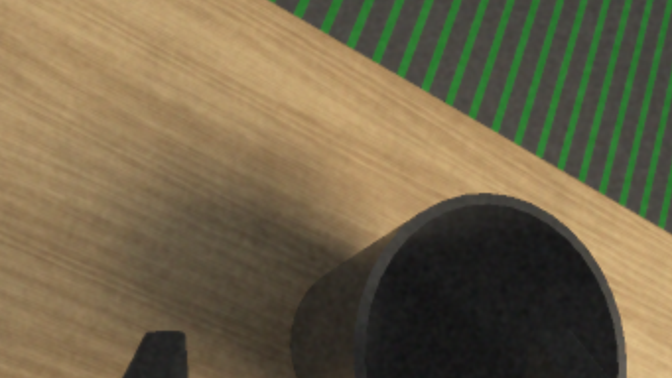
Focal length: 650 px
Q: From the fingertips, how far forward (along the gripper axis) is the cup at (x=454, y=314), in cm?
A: 8.2 cm in the pointing direction.
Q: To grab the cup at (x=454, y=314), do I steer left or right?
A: Right for the cup at (x=454, y=314).
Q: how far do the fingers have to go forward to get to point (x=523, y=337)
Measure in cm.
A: 5.7 cm forward.
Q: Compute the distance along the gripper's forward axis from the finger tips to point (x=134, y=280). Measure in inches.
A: Roughly 2.6 in ahead of the tips.
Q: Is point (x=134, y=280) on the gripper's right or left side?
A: Left!
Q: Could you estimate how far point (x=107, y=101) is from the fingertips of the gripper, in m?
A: Point (x=107, y=101) is 0.130 m away.
